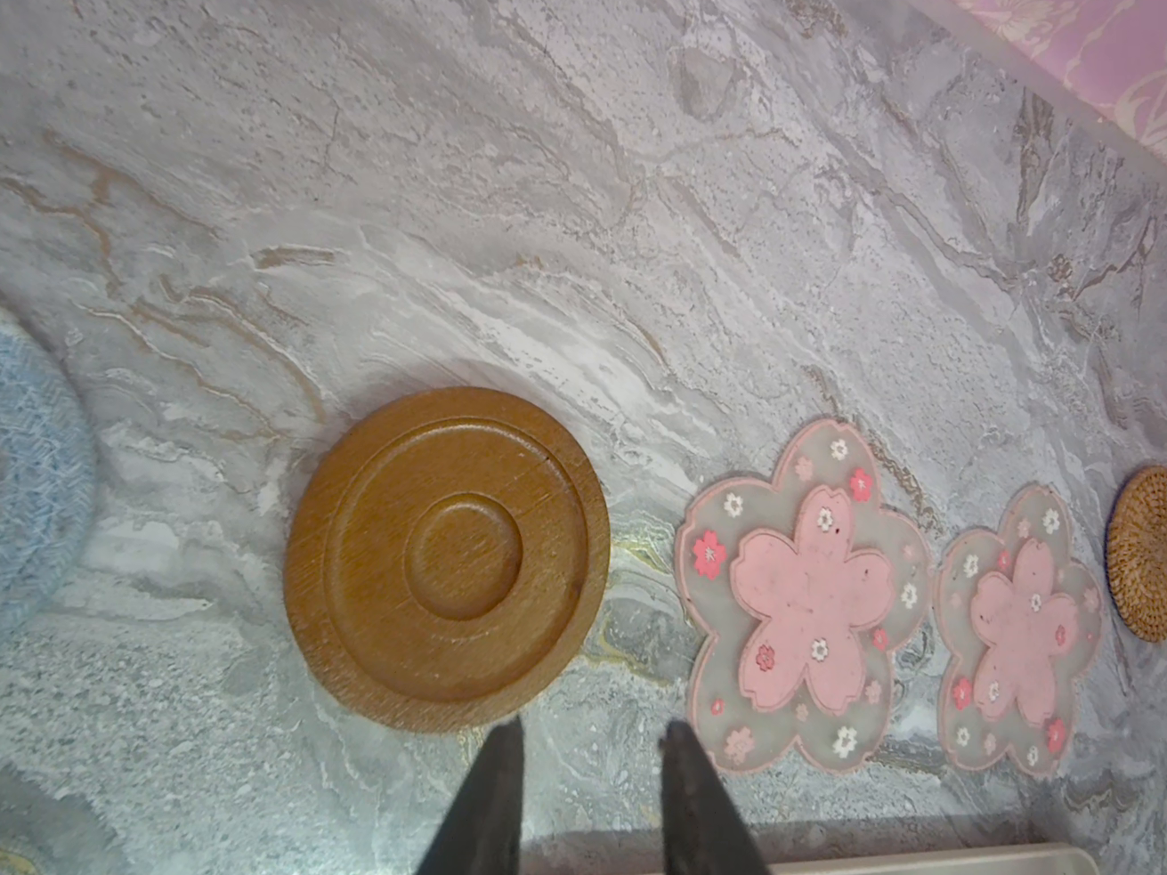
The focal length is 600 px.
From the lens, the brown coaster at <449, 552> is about 8.2 in away.
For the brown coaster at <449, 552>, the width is 4.3 in.
